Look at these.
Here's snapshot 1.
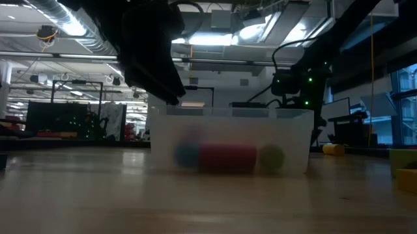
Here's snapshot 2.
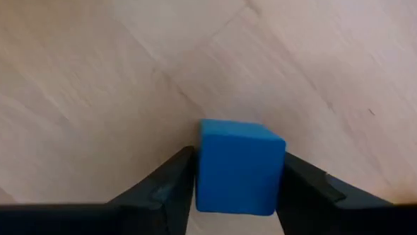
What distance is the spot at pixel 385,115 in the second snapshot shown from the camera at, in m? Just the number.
0.111

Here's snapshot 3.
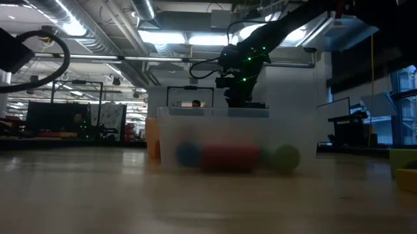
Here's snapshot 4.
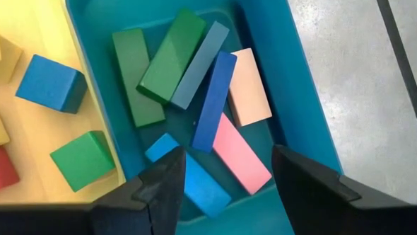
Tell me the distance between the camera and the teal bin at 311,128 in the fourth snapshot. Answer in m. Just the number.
0.160

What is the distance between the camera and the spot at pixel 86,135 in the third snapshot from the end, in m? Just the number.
0.102

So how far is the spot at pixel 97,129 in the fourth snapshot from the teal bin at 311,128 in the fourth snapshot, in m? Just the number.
0.162

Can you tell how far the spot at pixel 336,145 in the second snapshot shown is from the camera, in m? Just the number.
0.112

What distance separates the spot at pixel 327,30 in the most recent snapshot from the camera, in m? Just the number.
1.206

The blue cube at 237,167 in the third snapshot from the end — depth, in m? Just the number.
0.081

